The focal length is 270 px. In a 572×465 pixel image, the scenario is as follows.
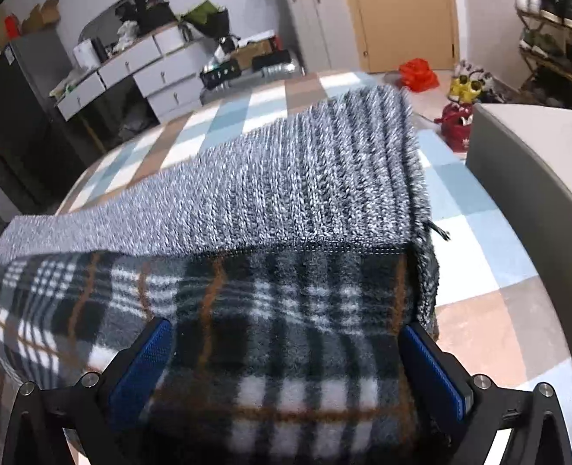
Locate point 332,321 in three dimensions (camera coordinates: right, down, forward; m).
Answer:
(0.021, 0.039, 0.111)

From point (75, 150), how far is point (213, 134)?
1.55 meters

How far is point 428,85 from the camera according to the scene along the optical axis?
3.774ft

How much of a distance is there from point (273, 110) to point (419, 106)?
1.05m

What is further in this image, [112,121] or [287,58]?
[112,121]

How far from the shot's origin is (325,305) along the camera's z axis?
114 millimetres

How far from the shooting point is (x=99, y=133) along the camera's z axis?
1325 millimetres

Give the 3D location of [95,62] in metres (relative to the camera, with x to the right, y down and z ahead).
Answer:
(-0.995, -0.904, 0.899)

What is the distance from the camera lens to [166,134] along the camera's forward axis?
0.42 m

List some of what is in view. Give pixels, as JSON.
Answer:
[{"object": "checked cover", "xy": [475, 228]}]

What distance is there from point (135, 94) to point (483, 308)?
5.887ft

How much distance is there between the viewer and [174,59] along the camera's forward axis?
99.4cm

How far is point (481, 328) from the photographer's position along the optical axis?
0.344ft

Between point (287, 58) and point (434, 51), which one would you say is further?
point (434, 51)

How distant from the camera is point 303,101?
0.36 m

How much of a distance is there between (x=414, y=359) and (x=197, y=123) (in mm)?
451

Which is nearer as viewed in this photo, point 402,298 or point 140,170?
point 402,298

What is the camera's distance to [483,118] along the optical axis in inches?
6.81
